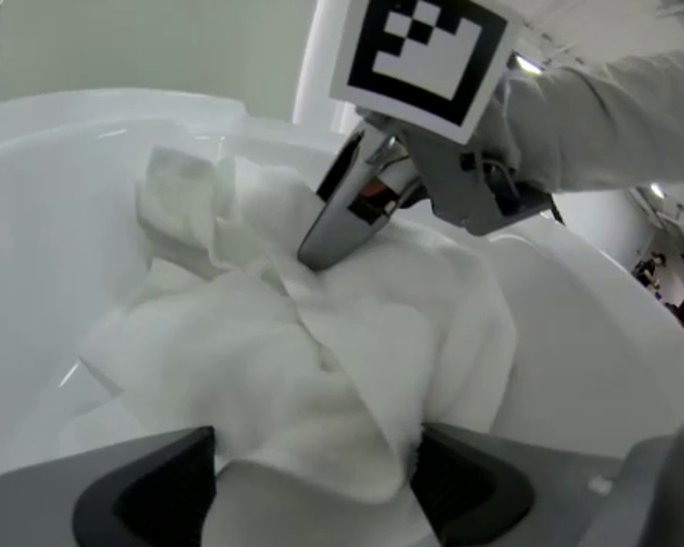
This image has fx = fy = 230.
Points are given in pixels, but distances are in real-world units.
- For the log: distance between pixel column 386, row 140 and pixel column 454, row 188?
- Around 0.046 metres.
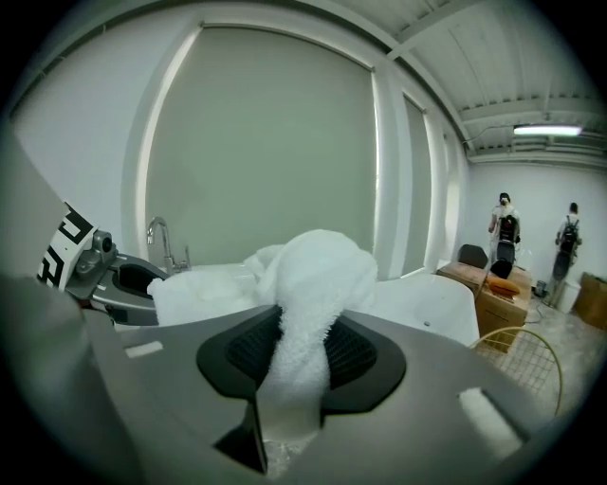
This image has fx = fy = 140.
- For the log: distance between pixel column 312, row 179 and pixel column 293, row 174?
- Around 0.121 metres.
